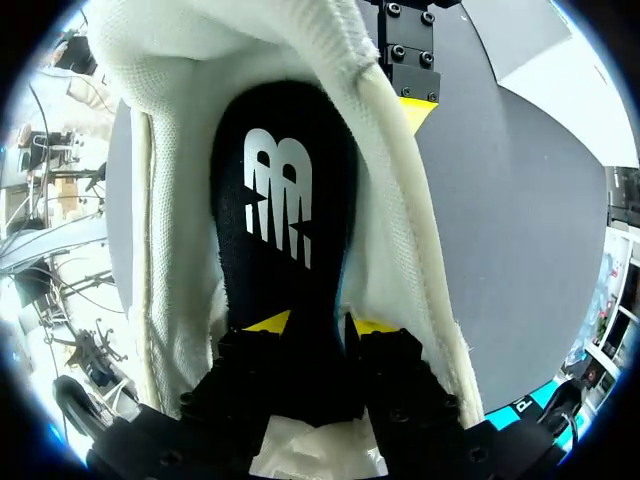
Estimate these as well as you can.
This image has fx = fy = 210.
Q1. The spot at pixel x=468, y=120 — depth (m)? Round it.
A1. 0.10

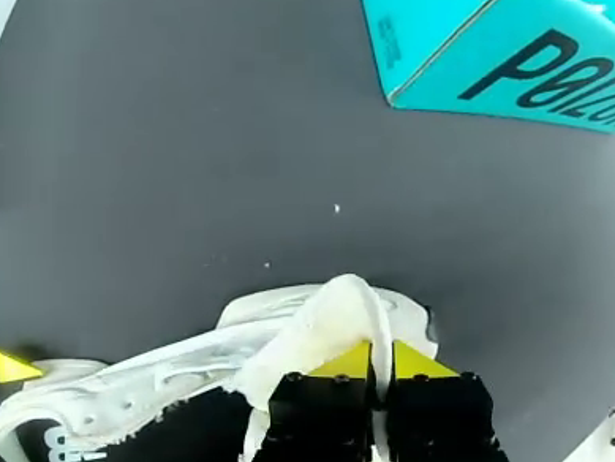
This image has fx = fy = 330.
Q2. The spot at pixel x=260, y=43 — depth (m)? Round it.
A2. 0.23

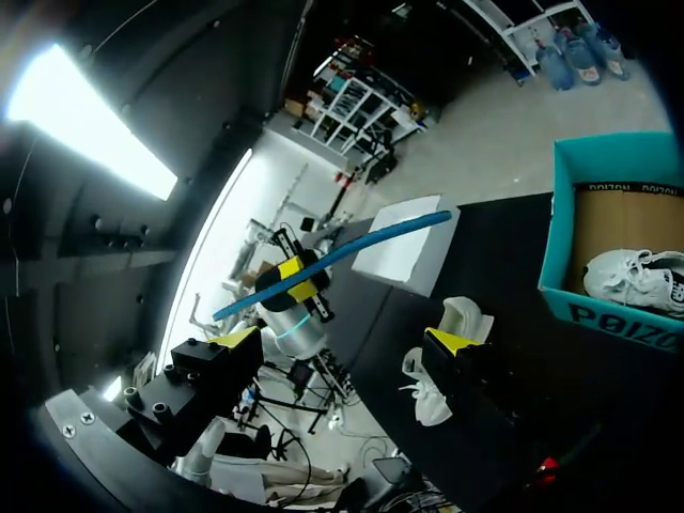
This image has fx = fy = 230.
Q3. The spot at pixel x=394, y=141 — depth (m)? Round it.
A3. 3.82

